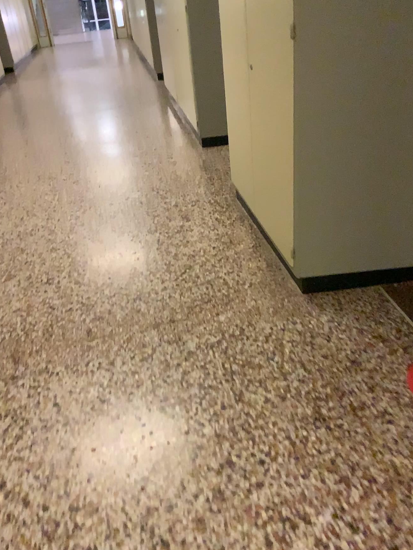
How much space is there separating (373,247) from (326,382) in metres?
0.71

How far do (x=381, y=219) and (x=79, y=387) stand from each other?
1457mm

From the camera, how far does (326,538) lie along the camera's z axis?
55.0 inches

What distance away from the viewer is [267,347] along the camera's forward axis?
211 centimetres

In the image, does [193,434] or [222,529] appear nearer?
[222,529]

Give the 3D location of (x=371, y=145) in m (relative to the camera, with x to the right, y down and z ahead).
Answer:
(0.67, -0.53, 2.02)

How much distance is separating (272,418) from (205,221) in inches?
65.9

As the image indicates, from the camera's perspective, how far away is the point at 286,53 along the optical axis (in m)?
1.97

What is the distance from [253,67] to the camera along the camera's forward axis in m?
2.33

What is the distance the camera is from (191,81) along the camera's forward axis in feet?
14.1

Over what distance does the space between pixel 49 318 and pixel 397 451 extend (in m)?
1.65

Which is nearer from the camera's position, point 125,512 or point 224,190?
point 125,512

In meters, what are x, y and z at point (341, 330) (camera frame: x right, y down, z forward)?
(0.57, 0.24, 2.15)

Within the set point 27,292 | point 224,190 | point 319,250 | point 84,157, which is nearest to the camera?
point 319,250

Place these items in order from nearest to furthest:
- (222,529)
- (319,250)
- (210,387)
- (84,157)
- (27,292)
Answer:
1. (222,529)
2. (210,387)
3. (319,250)
4. (27,292)
5. (84,157)

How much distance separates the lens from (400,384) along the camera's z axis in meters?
1.85

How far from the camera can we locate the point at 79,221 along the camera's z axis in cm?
343

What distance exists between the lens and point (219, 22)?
2.83 metres

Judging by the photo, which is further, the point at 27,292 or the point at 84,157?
the point at 84,157

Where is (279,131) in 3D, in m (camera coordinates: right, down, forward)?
(0.32, -0.64, 2.22)

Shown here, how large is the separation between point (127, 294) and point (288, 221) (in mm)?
900

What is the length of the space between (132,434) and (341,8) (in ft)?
5.56

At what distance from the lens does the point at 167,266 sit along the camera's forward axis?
109 inches
